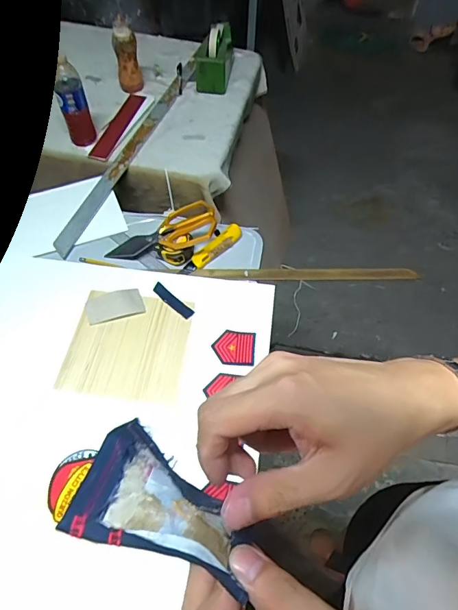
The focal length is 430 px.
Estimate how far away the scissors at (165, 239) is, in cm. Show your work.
Opposite edges: (112, 259), (204, 201)
Actual span across the line of sight: about 21.0 cm
Span in the image = sqrt((204 - 112)^2 + (259 - 201)^2) = 109 px
Distance from the camera = focal length * actual span / span in the image = 430 * 21.0 / 109 = 82.8 cm
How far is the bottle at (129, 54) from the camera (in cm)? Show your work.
Opposite edges: (118, 14), (134, 93)
Actual span across the line of sight: about 20.9 cm
Span in the image = sqrt((134 - 118)^2 + (93 - 14)^2) = 81 px
Distance from the camera = focal length * actual span / span in the image = 430 * 20.9 / 81 = 111.0 cm
